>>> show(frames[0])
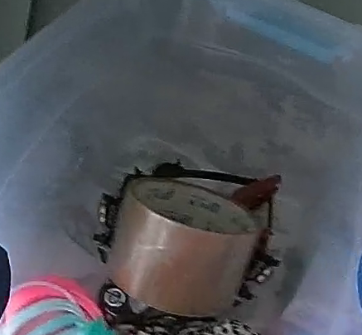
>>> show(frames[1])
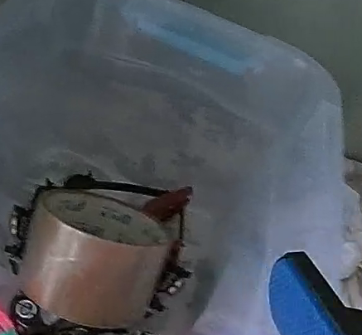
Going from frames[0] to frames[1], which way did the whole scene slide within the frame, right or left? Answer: left
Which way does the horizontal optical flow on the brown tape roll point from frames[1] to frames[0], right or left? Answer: right
